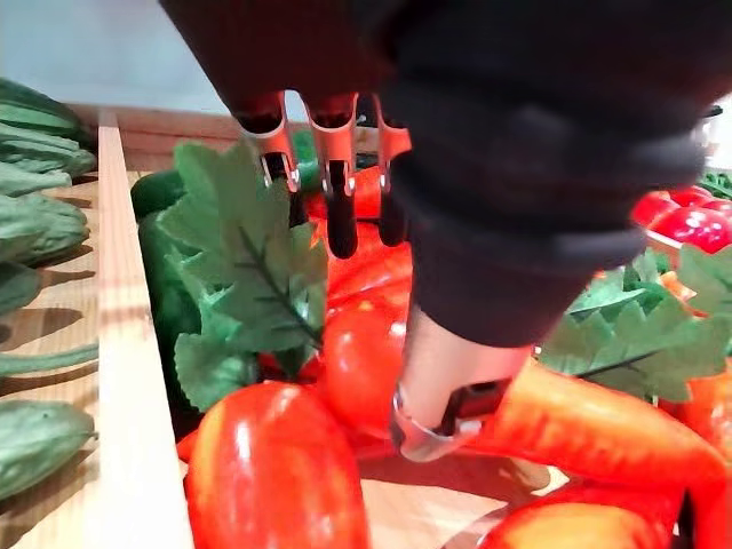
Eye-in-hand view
**Question:** Estimate how far from the lens point (69,307) is. Use a full sentence.
**Answer:** Looking through the camera, point (69,307) is about 7.6 in away.

**Question:** What is the distance between the camera and the wooden divider @ (133,376)? Use a full sentence.
**Answer:** The distance from the camera to the wooden divider @ (133,376) comes out to 4.2 in.

**Question:** What's the spatial distance between the wooden divider @ (133,376) and point (445,398)? Use a full sentence.
**Answer:** distance from the wooden divider @ (133,376) to point (445,398) is roughly 3.7 in

**Question:** I want to know how far point (232,157) is from point (651,332). Use a full sentence.
**Answer:** Measured point to point, point (232,157) and point (651,332) are 6.4 in apart.

**Question:** please estimate depth for point (331,340)
Use a full sentence.
**Answer:** In camera coordinates, point (331,340) has a depth of 4.6 in.

**Question:** Given point (397,320) and point (445,398), return the one closer to the camera. Use a full sentence.
**Answer:** In this photo, of point (397,320) and point (445,398), the one closer to the camera is point (445,398).

**Question:** depth of point (359,395)
Use a full sentence.
**Answer:** The photo places point (359,395) at a depth of 4.3 in.

**Question:** What's the straight distance from point (397,320) over to point (69,307)? Use a full sentence.
**Answer:** As the crow flies, point (397,320) to point (69,307) is 7.6 in.

